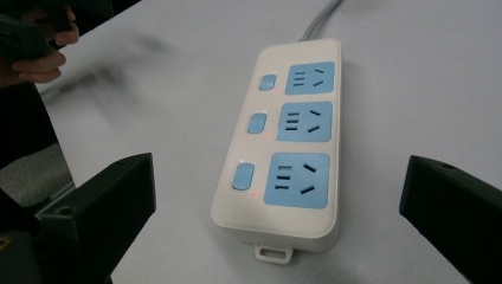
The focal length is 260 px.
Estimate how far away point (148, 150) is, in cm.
24.0
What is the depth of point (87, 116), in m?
0.312
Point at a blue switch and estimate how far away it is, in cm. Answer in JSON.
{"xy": [258, 117], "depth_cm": 18.3}
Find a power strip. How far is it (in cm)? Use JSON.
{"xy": [274, 208], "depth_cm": 13.9}
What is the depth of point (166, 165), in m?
0.223
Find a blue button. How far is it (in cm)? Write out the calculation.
Position in the image: (244, 170)
Edge pixels: (240, 190), (246, 163)
Span in pixels = sqrt((246 - 240)**2 + (190 - 163)**2) = 28 px
Physical span ~ 1.7 cm
Depth = focal length * physical span / span in pixels = 260 * 1.7 / 28 = 15.8 cm
